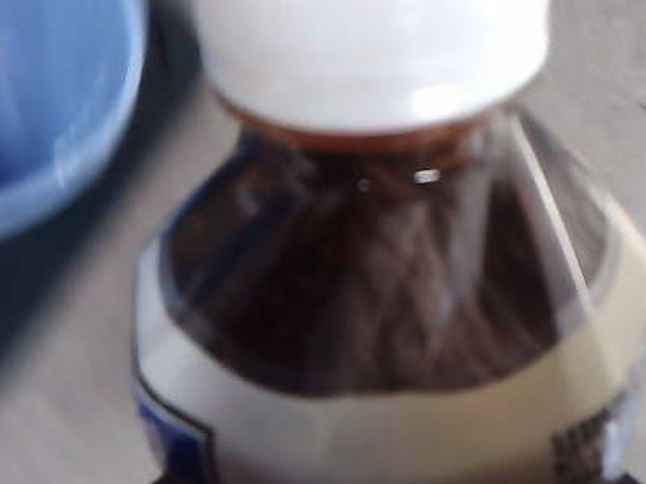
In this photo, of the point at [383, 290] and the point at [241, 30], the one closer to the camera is the point at [383, 290].
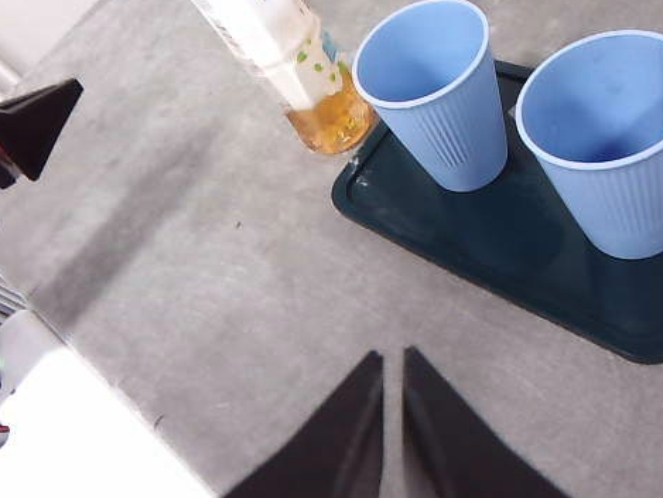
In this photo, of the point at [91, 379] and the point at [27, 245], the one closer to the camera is the point at [91, 379].
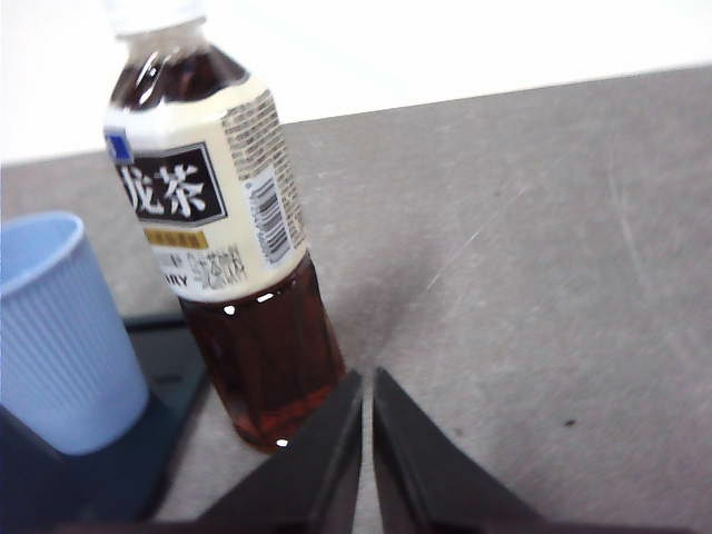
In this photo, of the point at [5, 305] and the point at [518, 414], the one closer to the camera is the point at [5, 305].
